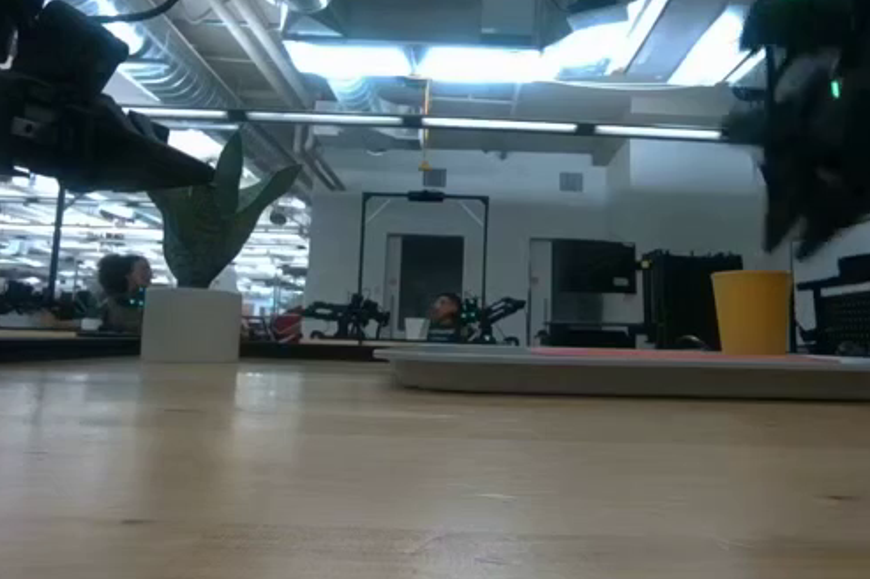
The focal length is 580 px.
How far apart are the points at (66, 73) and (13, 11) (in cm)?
7.1
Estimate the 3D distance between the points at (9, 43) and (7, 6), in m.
0.024
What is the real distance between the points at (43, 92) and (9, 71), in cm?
6.8
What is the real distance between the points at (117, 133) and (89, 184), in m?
0.038
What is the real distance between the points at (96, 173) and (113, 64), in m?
0.094
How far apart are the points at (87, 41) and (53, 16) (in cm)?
2.1
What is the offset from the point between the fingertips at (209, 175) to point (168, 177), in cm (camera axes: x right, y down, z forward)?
-2.2, 0.3, -1.2
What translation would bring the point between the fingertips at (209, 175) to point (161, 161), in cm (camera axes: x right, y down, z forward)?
-2.5, -0.7, -1.5
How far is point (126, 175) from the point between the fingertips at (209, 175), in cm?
5.1
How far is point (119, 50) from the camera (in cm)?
41.1
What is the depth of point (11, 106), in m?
0.306
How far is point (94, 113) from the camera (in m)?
0.363
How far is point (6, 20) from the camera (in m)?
0.393
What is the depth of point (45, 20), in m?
0.367
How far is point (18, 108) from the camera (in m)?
0.310
